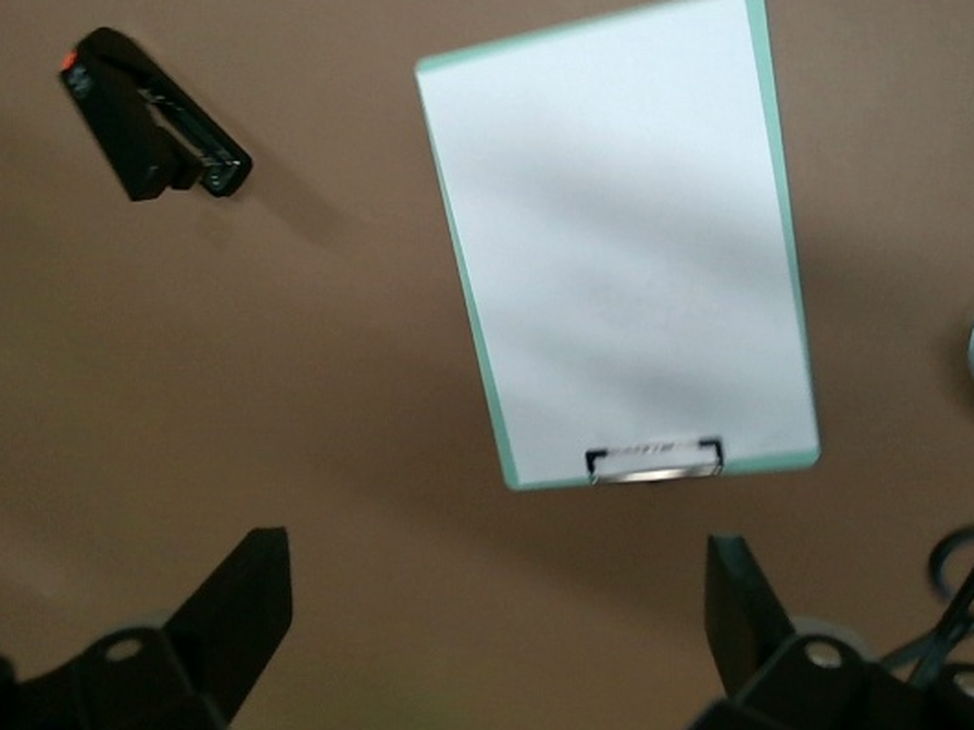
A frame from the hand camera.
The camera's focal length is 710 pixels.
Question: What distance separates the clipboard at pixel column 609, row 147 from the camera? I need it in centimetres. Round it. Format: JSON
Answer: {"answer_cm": 46}

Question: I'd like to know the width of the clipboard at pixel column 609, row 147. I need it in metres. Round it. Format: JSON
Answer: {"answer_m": 0.22}

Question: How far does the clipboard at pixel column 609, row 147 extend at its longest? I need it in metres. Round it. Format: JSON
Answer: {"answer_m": 0.31}

